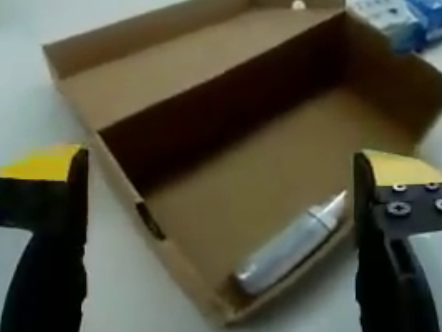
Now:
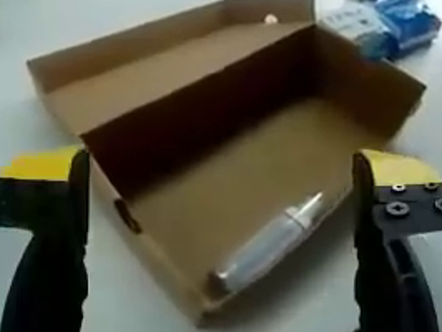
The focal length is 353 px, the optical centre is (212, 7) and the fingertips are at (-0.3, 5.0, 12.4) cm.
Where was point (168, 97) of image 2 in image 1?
[193, 86]
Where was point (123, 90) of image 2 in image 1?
[144, 77]
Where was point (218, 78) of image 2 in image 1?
[245, 68]
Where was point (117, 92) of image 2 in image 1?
[136, 79]
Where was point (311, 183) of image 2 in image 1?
[337, 181]
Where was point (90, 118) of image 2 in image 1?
[108, 107]
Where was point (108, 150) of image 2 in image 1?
[125, 142]
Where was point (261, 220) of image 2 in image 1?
[284, 219]
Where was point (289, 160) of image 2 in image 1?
[315, 155]
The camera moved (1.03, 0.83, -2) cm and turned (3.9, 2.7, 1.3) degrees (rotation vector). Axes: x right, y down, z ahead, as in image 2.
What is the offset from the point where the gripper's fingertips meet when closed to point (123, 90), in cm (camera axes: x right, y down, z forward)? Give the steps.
In image 1: (144, 77)
Lens distortion: too large to triangulate
Depth by eye ≈ 32.9 cm
Right of the camera ≈ -8.6 cm
Down from the camera ≈ 8.1 cm
From the fingertips = (right, down, depth) - fingertips = (-8.6, 8.1, 32.9) - (-0.3, 5.0, 12.4) = (-8.3, 3.1, 20.5) cm
Would closing now pinch that exact spot? no
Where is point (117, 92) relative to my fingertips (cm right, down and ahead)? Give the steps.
In image 1: (136, 79)
Lens distortion: small
Without the rotation = (136, 79) rotated by (-3.9, -2.7, -1.3) degrees = (119, 107)
Shift in y = 107 - 92 = 15 px
Pixels from centre = 107 - 7 = 100 px
Depth = (focal length × move down - pixels from centre × move ahead) / shift = (353 × 0.83 - 100 × (-2)) / 15 = (292.99 - (-200)) / 15 = 492.99 / 15 = 32.9 cm
Right of the camera ≈ -9.3 cm
Down from the camera ≈ 8.3 cm
From the fingertips = (right, down, depth) - fingertips = (-9.3, 8.3, 32.9) - (-0.3, 5.0, 12.4) = (-9.0, 3.3, 20.5) cm
Would closing now pinch that exact spot? no
